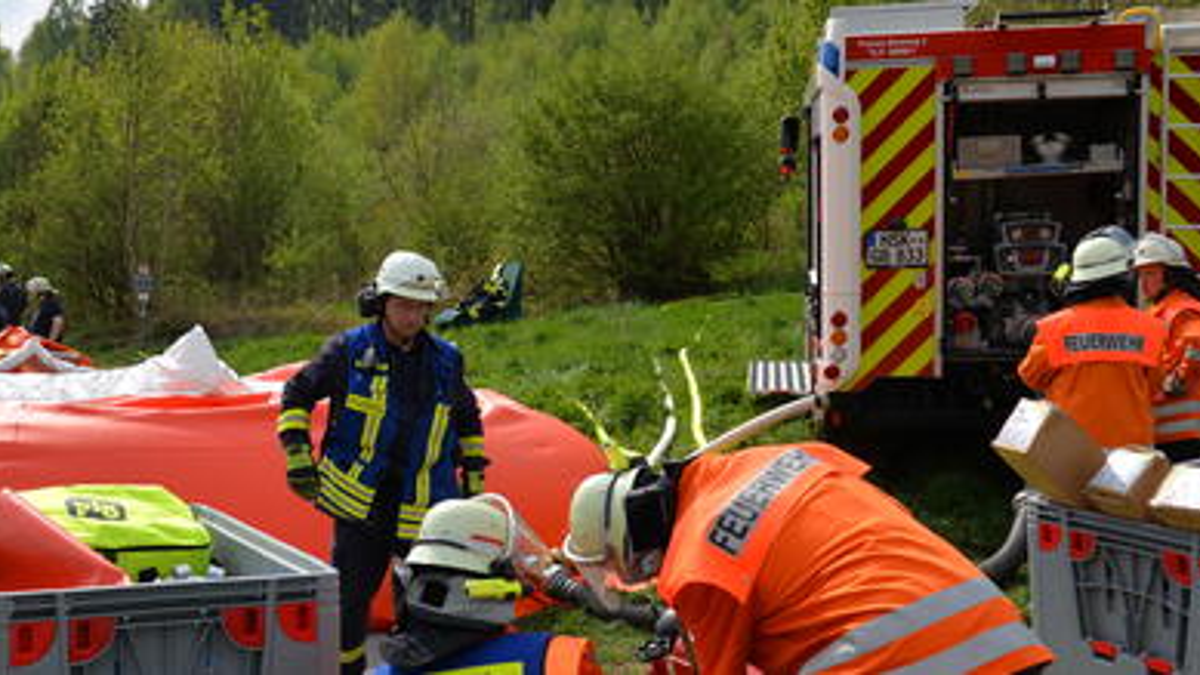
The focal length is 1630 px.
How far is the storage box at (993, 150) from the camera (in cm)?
891.4
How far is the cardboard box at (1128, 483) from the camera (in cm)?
407.4
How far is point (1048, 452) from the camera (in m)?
4.109
